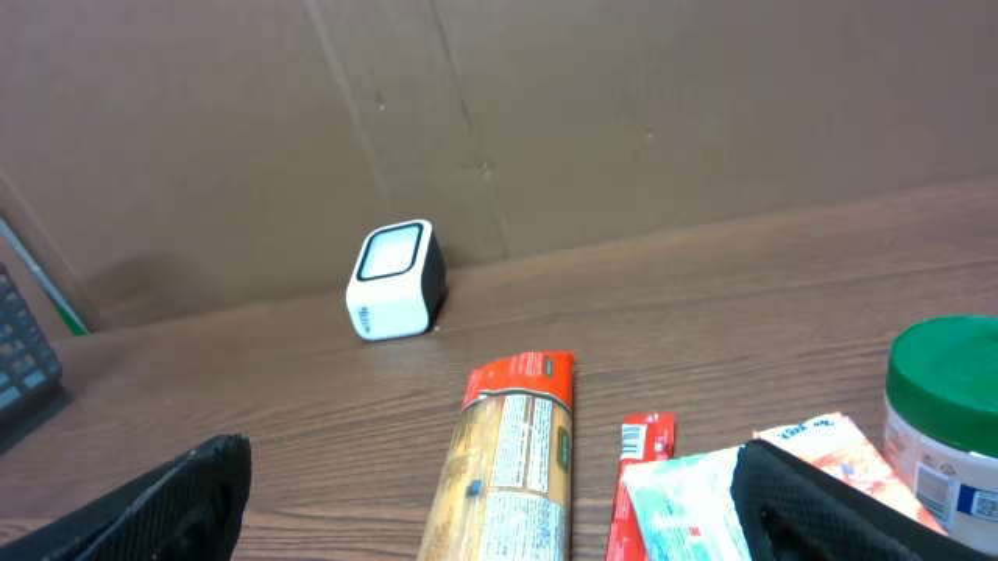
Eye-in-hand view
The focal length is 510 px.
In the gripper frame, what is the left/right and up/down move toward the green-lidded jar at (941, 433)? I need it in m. right: 0.179 metres, down: 0.069 metres
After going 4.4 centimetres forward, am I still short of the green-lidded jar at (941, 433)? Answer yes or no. yes
